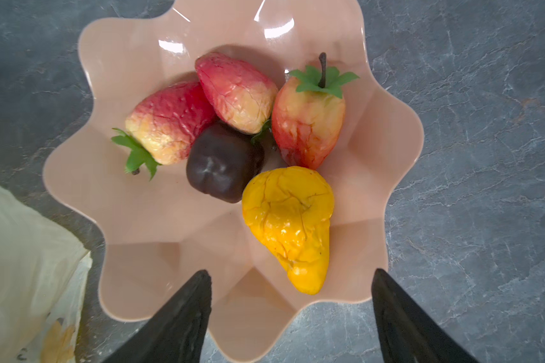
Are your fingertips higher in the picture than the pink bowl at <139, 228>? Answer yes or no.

No.

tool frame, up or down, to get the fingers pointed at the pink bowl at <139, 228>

down

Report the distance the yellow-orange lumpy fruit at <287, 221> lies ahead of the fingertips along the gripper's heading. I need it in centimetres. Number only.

4.6

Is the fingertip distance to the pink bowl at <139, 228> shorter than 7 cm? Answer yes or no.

No.

